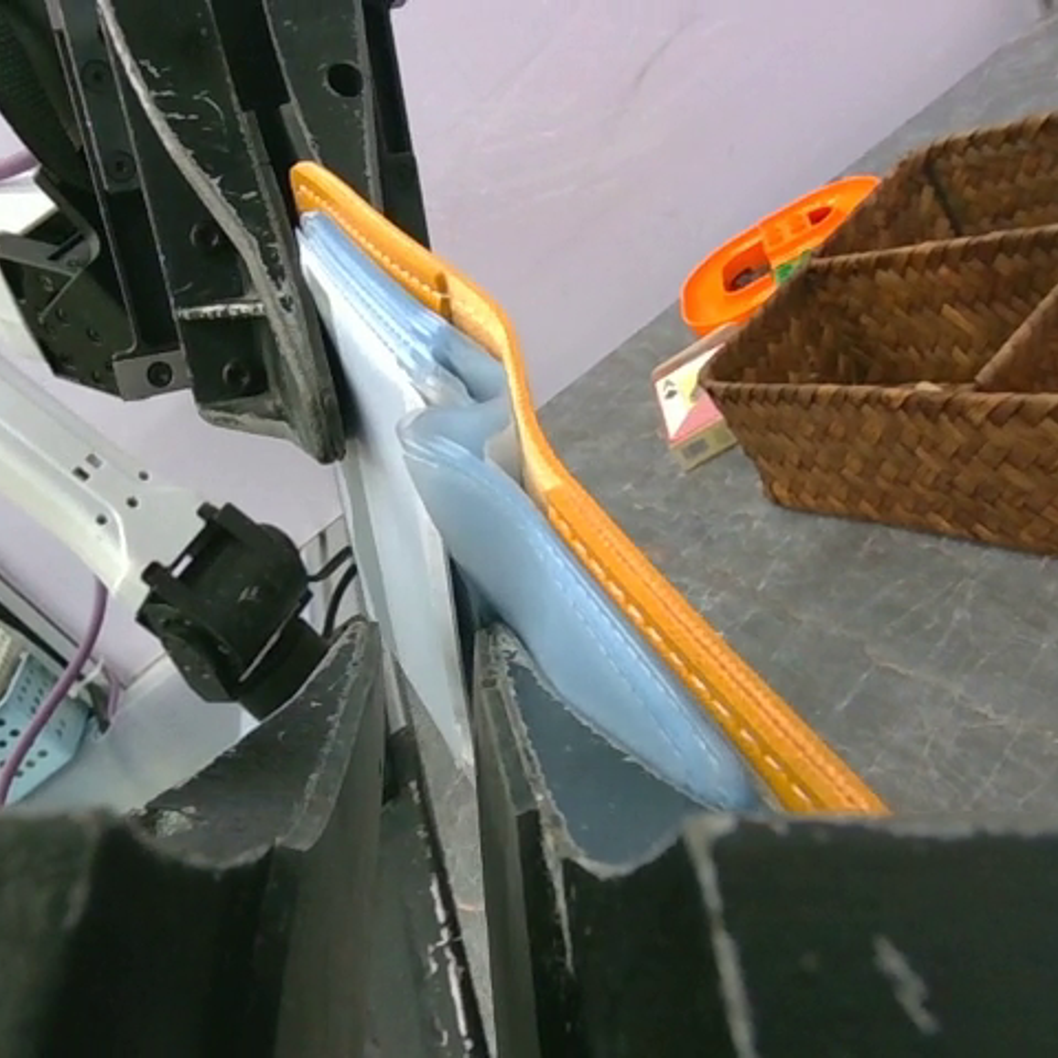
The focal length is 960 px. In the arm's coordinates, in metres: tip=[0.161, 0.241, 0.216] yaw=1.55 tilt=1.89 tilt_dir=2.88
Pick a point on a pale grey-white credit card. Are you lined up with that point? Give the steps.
Pale grey-white credit card: at (393, 519)
Going straight down, the gripper lands at: (426, 639)
Error right in the image ≈ 0.006 m (as if seen from straight overhead; perspective puts the point's pixel left of the landing spot)
Error up in the image ≈ 0.008 m
Image right, in the arm's axes = (cos(yaw), sin(yaw)) = (cos(1.55), sin(1.55)) = (0.021, 1.000)
Image up, in the arm's axes = (-sin(yaw), cos(yaw)) = (-1.000, 0.021)
Move = error right * image right + error up * image up = 0.006 * (0.021, 1.000) + 0.008 * (-1.000, 0.021) = (-0.008, 0.006) m
Target = tip + move = (0.161, 0.241) + (-0.008, 0.006) = (0.153, 0.247) m
Distance to move = sqrt((-0.008)^2 + 0.006^2) = 0.010 m
Lined up (within 0.02 m)? 0.010 < 0.02, so yes
